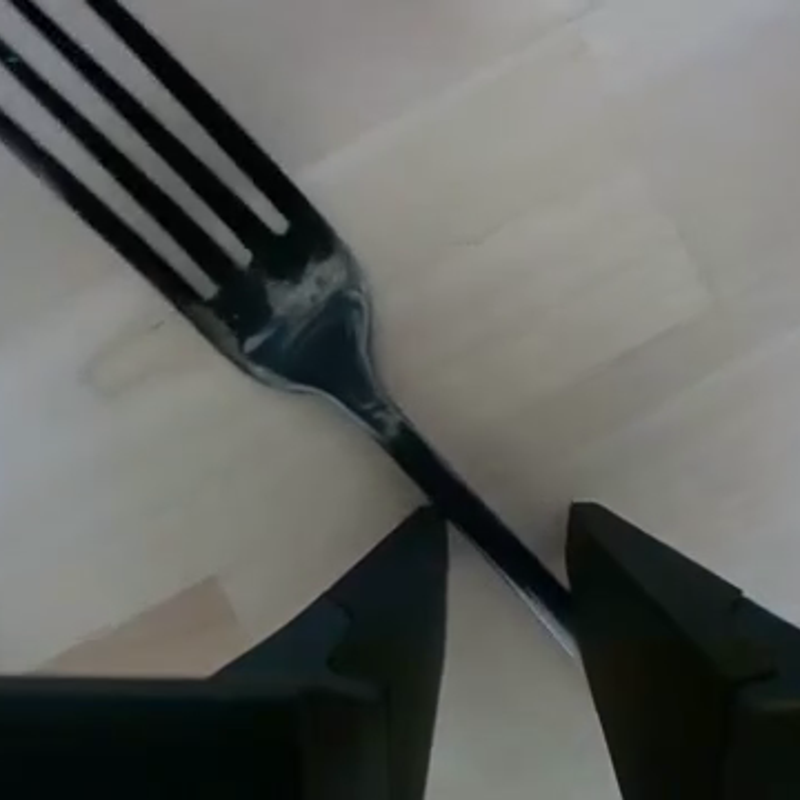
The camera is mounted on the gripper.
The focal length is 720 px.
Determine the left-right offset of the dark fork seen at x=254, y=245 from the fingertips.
35 mm to the left
